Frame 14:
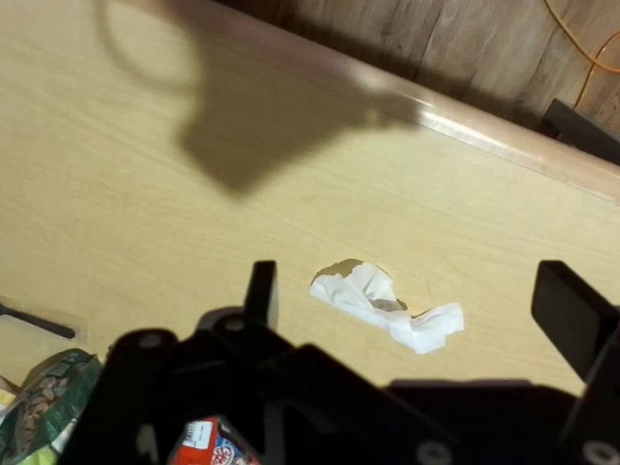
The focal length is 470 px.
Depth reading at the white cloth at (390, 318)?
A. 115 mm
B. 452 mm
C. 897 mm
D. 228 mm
B.
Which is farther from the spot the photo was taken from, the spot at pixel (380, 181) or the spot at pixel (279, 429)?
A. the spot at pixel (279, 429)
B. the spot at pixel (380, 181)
B.
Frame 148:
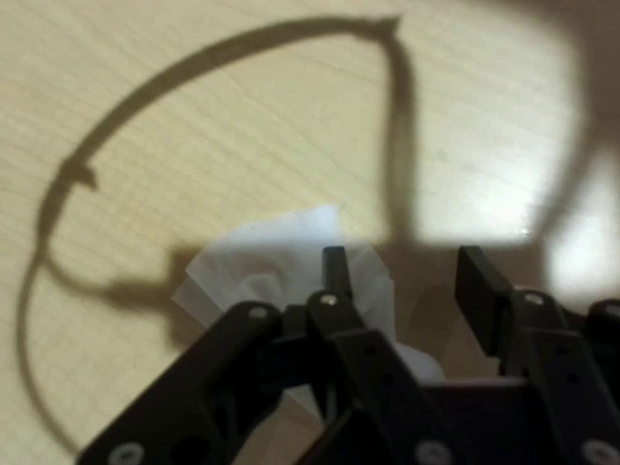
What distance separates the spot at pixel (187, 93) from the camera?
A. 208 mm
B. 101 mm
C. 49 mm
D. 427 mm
A.
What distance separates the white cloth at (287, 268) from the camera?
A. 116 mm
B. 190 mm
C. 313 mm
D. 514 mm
B.
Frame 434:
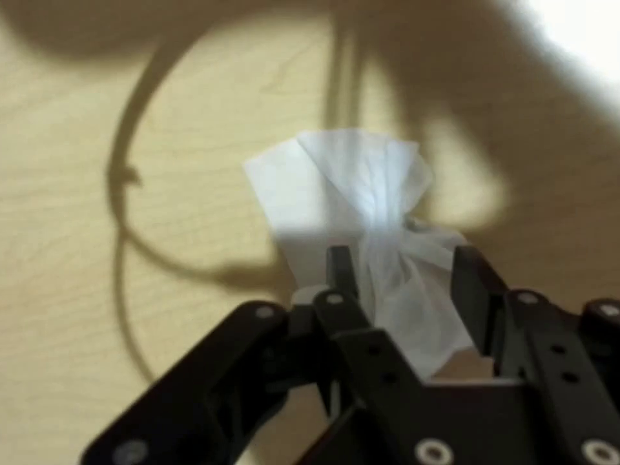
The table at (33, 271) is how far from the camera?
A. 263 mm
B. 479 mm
A.
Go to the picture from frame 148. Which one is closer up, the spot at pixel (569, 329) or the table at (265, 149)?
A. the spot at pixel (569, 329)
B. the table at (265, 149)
A.
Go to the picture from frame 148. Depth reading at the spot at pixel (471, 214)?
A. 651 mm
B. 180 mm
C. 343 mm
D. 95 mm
B.
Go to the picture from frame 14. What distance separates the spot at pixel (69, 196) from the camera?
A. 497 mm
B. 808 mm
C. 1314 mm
A.
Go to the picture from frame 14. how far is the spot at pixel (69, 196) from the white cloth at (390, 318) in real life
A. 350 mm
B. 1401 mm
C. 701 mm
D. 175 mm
A.
